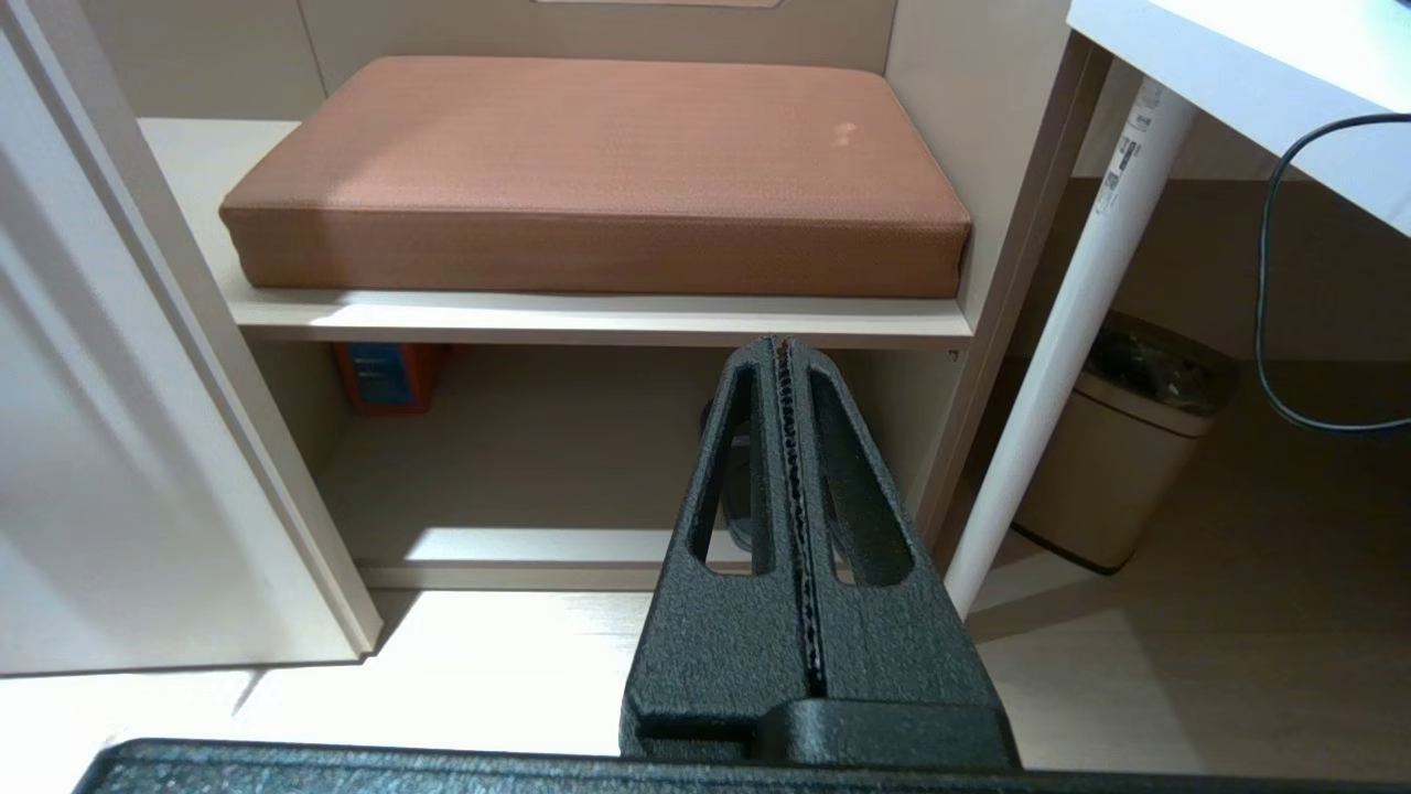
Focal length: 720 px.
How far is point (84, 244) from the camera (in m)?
0.475
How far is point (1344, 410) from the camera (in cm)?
119.9
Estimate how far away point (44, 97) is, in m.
0.417
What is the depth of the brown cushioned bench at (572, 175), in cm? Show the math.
Real size ≈ 64.4 cm
Edge pixels: (251, 170), (948, 182)
Size in pixels = √((948 - 251)² + (182 - 170)²) = 697 px
Depth = focal length · real size / size in pixels = 720 · 64.4 / 697 = 66.5 cm
